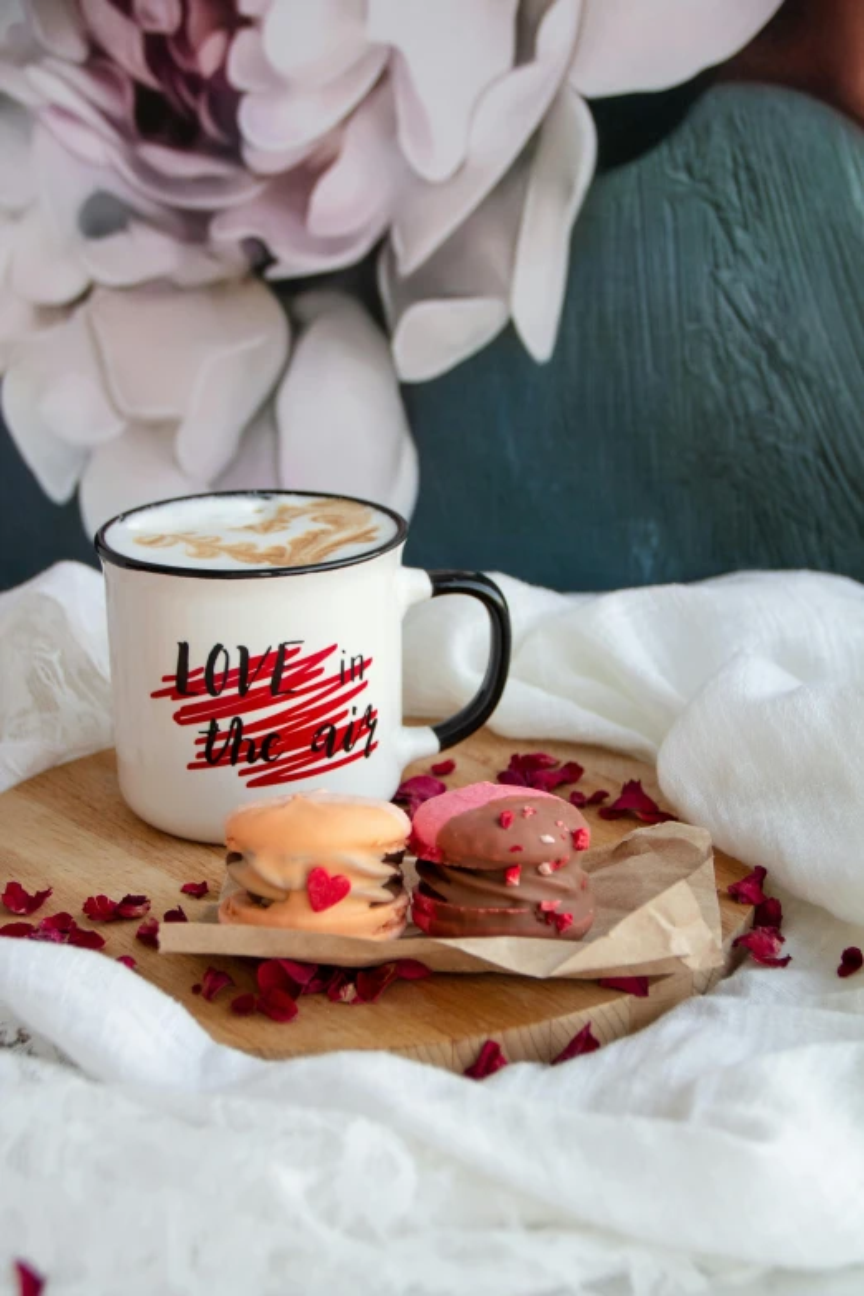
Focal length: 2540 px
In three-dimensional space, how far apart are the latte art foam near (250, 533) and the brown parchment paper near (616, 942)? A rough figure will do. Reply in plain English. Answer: From the latte art foam near (250, 533) to the brown parchment paper near (616, 942) it is 18 cm.
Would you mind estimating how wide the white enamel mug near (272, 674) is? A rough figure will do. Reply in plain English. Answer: From the image, the width of the white enamel mug near (272, 674) is estimated at 11 cm.
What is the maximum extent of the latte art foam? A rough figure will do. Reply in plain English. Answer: The object referred to as the latte art foam is roughly 9 cm long.
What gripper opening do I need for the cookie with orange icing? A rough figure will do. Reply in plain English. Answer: A gripper closing on the cookie with orange icing needs an opening of about 5 cm.
